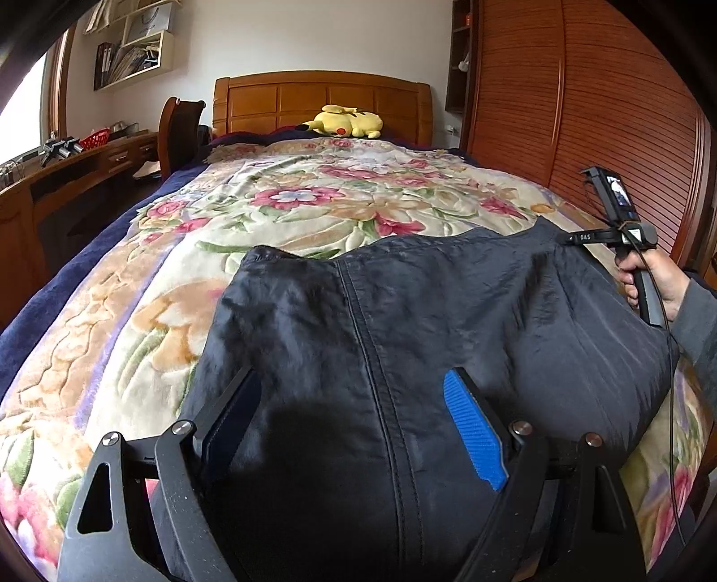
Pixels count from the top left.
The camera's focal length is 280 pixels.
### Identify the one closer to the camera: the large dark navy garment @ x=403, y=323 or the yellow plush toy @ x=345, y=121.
It looks like the large dark navy garment is nearer.

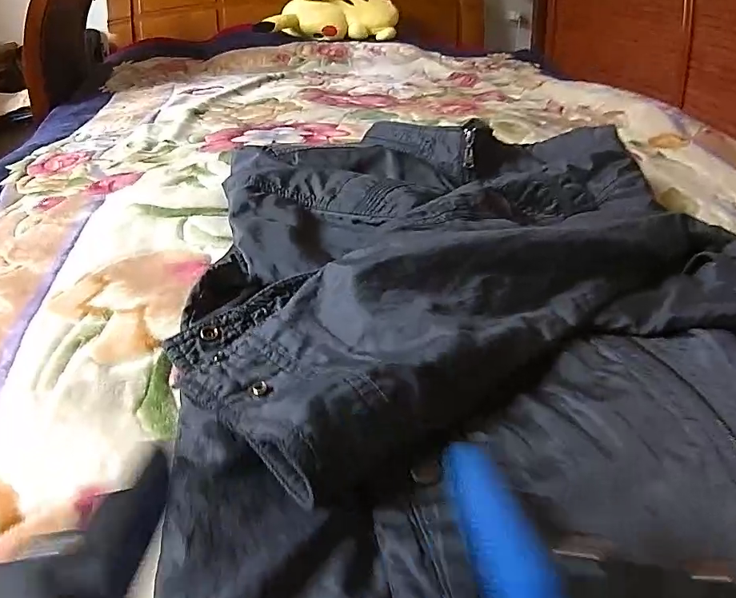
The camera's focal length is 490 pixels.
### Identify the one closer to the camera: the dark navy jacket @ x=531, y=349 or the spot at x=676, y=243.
It looks like the dark navy jacket @ x=531, y=349 is nearer.

